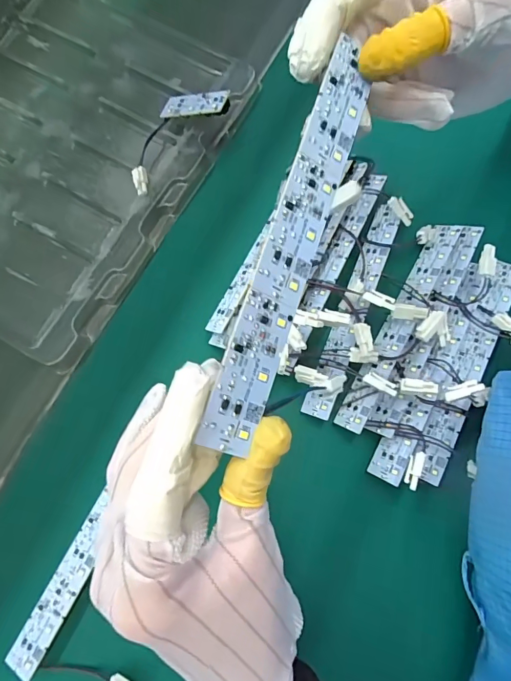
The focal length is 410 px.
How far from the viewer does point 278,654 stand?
0.541ft

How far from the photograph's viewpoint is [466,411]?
0.314 metres

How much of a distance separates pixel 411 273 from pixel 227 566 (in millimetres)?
280

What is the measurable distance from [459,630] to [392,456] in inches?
4.86

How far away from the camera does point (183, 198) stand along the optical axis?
0.360 meters

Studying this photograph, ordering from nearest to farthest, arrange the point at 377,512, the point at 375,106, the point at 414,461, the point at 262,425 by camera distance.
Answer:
1. the point at 262,425
2. the point at 375,106
3. the point at 414,461
4. the point at 377,512

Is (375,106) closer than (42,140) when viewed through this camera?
Yes

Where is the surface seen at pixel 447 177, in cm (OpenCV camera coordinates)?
(19.0, -16.2, 40.6)

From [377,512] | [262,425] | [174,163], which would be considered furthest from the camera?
[174,163]

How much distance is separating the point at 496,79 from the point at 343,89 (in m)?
0.111

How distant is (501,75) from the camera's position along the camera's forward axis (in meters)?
0.230

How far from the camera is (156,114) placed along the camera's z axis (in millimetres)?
376

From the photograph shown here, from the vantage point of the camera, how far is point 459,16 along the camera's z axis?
18.1cm

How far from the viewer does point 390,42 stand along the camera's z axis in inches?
7.18

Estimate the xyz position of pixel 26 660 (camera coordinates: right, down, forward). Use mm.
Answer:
(-154, 215, 275)

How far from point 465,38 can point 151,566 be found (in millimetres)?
254

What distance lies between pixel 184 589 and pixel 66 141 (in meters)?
0.382

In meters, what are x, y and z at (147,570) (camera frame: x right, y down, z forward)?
(-0.036, 0.077, 0.137)

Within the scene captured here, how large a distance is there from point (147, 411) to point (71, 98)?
0.348m

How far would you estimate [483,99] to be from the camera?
24.4 cm

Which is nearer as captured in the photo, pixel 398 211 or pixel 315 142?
pixel 315 142

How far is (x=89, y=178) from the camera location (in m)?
0.366

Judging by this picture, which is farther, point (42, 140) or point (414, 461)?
point (42, 140)
